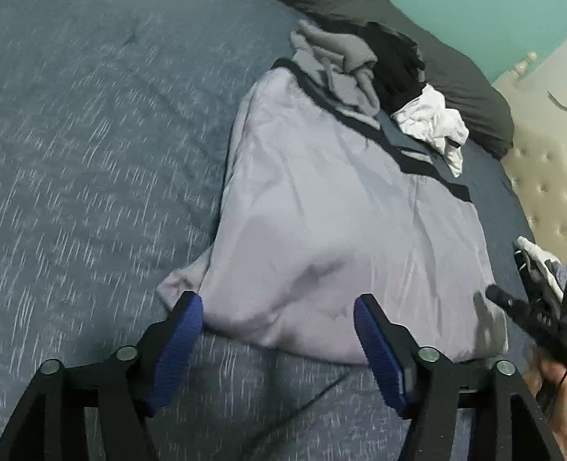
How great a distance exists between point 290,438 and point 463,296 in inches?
10.51

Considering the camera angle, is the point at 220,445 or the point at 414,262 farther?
the point at 414,262

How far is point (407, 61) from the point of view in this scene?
1.748 feet

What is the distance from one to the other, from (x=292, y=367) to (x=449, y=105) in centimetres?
98.7

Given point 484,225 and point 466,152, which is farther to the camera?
point 466,152

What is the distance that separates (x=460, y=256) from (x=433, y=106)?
0.394 metres

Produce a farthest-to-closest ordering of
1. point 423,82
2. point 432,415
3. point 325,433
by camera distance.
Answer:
point 423,82
point 325,433
point 432,415

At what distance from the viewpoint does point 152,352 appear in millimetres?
68

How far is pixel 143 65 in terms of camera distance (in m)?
0.227

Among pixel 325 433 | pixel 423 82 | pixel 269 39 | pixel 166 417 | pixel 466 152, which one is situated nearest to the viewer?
pixel 166 417

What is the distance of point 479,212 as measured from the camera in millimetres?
556

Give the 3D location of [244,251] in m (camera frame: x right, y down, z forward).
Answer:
(-0.022, 0.012, 0.159)

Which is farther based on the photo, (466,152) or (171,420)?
(466,152)

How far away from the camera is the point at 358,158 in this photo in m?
0.288

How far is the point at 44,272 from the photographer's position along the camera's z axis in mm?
115

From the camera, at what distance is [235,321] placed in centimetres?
15.1

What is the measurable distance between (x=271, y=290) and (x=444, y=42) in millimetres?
1311

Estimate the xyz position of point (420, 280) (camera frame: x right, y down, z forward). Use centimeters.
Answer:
(13.5, 5.0, 25.8)

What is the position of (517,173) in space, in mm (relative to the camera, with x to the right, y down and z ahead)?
(1047, -236, 937)

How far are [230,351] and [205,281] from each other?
0.046 meters

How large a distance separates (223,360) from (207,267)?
5.7 centimetres

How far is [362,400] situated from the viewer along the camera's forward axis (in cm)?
18.4

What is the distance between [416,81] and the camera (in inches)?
20.89
